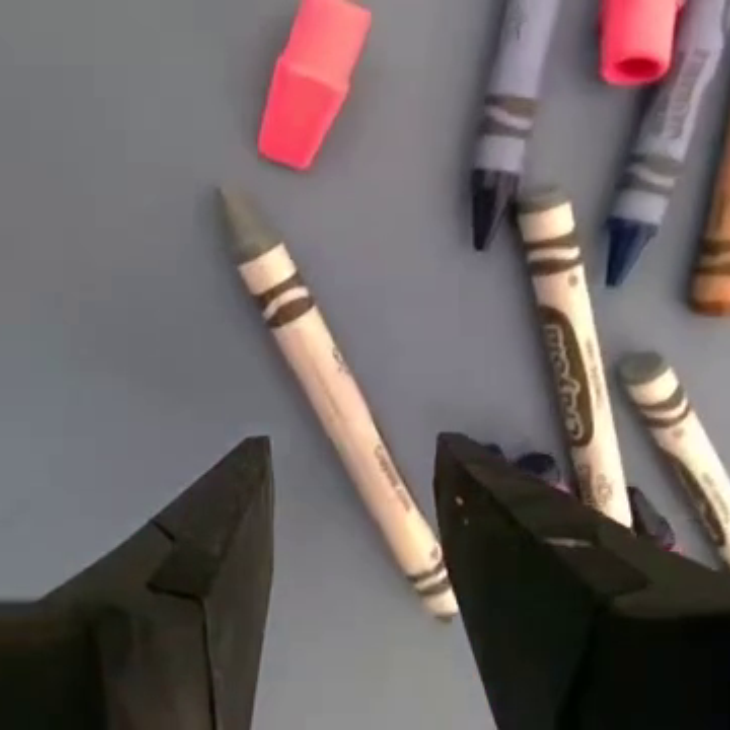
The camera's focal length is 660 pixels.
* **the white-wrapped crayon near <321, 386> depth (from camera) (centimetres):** 11
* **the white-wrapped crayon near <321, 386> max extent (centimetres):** 9
